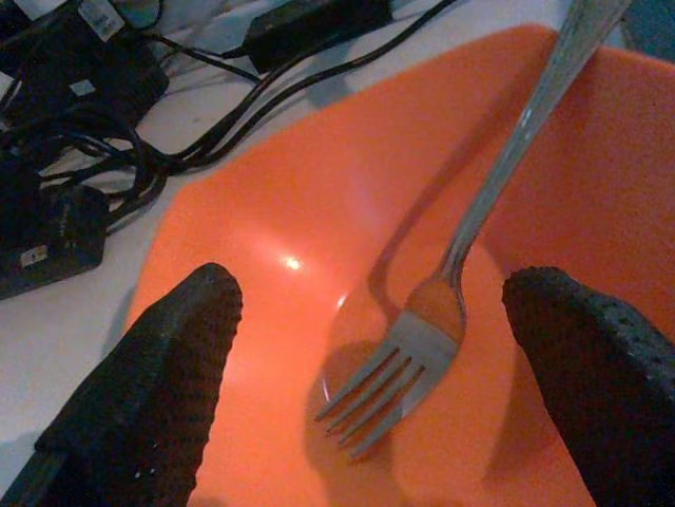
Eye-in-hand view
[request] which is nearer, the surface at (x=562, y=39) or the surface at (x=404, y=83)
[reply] surface at (x=562, y=39)
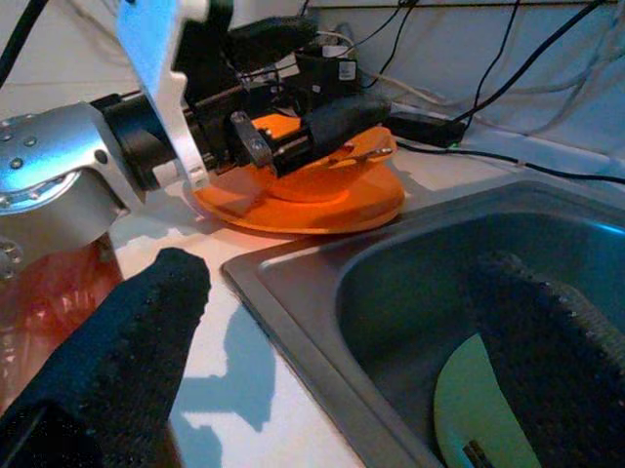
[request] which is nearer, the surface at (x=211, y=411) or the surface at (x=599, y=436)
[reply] surface at (x=599, y=436)
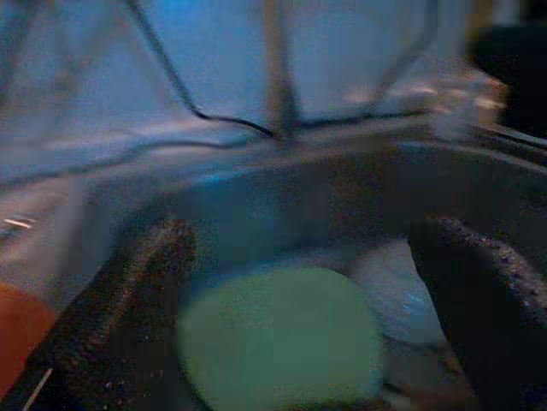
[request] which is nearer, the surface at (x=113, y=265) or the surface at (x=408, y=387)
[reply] surface at (x=113, y=265)
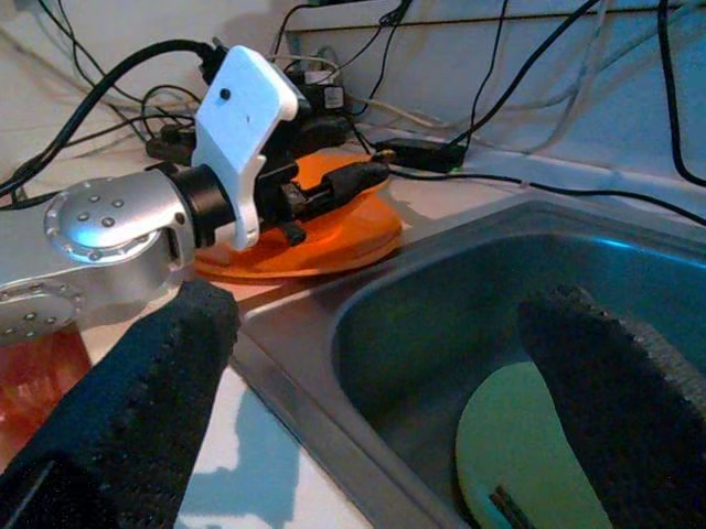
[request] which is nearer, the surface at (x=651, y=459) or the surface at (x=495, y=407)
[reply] surface at (x=651, y=459)
